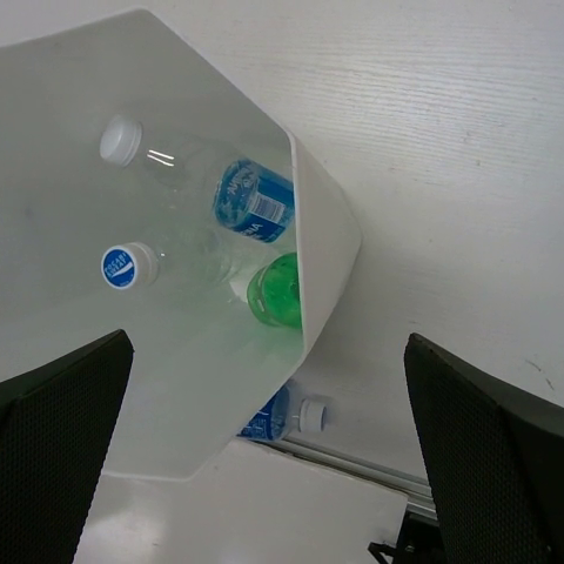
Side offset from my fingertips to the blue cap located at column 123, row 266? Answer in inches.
Something like 3.9 in to the left.
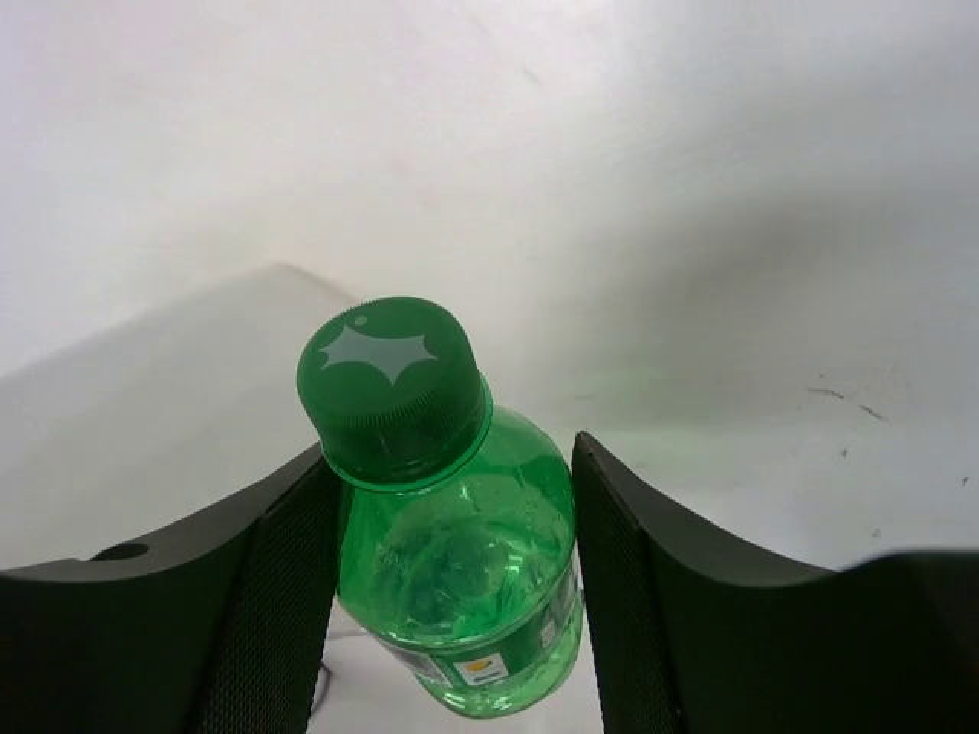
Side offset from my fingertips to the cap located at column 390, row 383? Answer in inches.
Something like 0.5 in to the left.
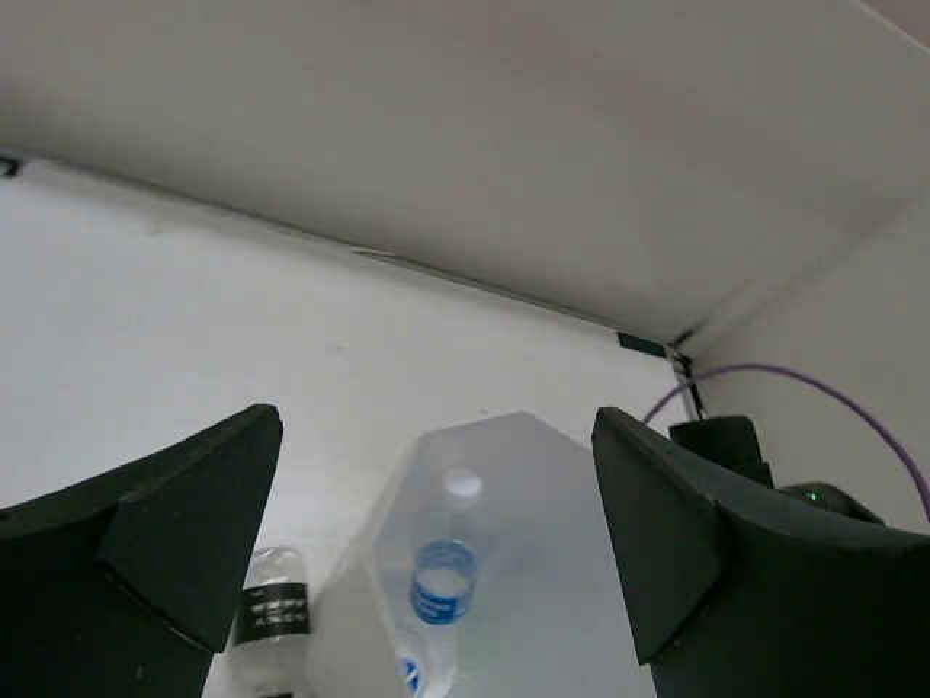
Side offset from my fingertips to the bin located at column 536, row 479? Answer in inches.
Something like 2.7 in to the right.
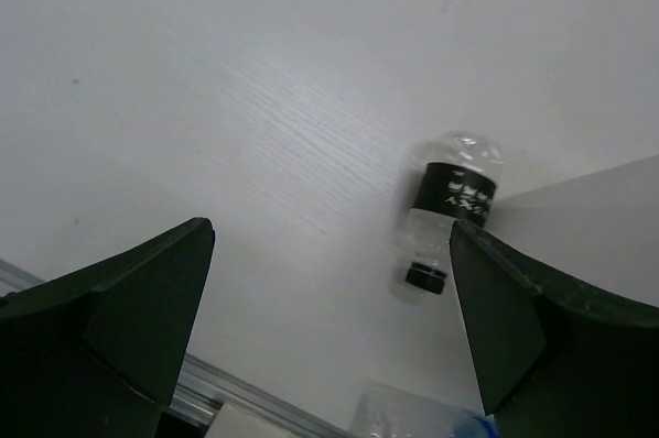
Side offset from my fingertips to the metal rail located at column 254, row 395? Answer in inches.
Something like 2.6 in to the left.
